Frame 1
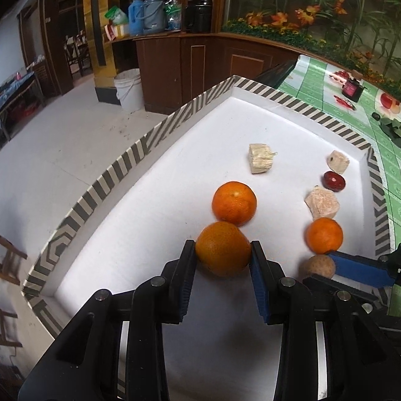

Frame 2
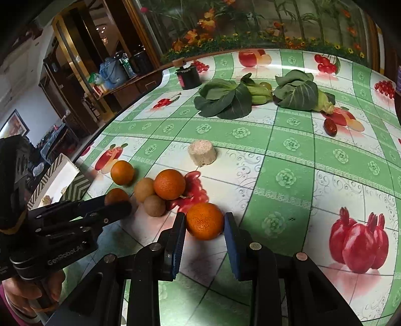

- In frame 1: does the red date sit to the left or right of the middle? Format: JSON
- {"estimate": "right"}
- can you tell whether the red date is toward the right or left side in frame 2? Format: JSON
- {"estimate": "right"}
